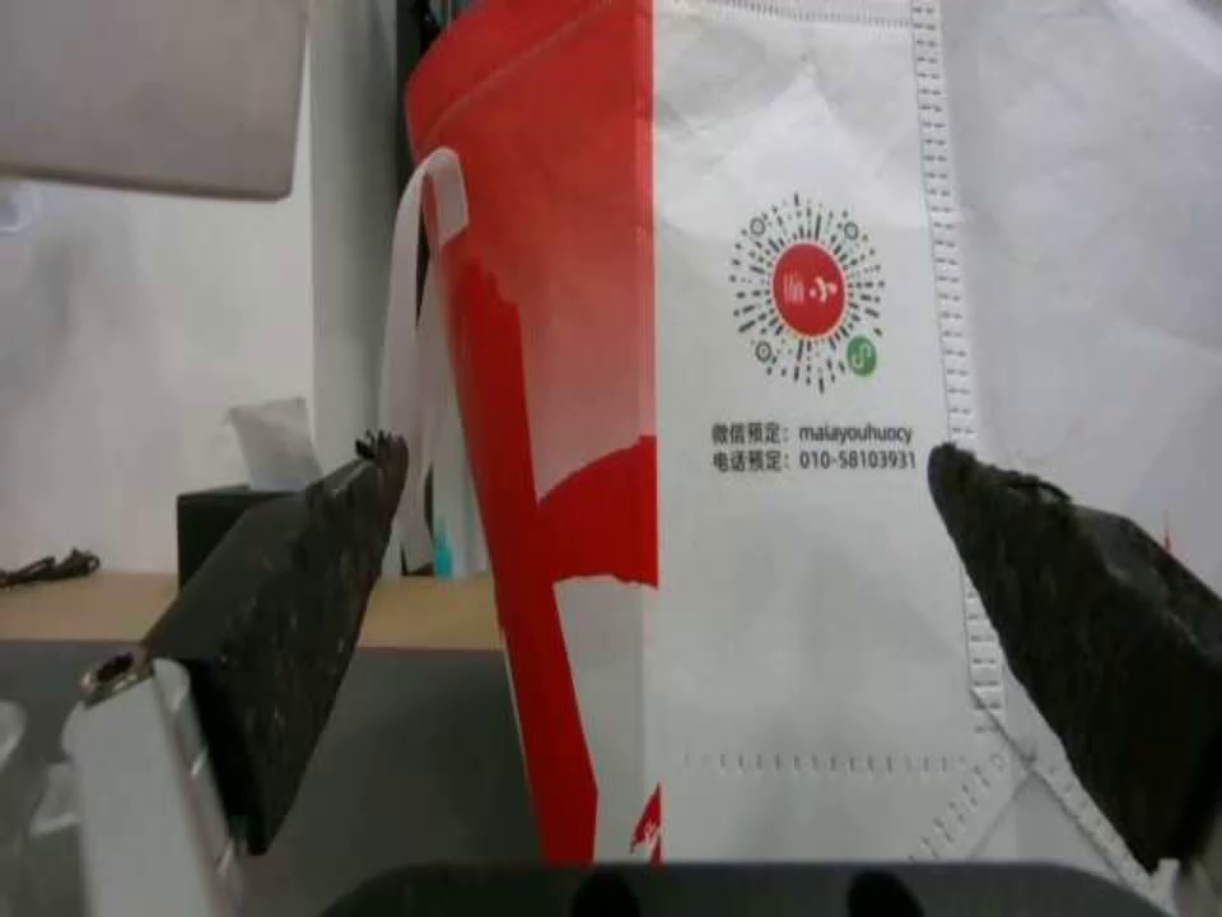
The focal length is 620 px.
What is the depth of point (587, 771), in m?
0.195
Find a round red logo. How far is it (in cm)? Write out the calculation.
Position in the image: (808, 282)
Endpoints: (772, 289), (844, 289)
Size in the image = 844 - 772 = 72 px
Physical size ≈ 2.2 cm
Depth = focal length * physical size / size in the image = 620 * 2.2 / 72 = 18.9 cm
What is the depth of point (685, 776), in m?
0.180
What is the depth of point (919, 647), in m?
0.178
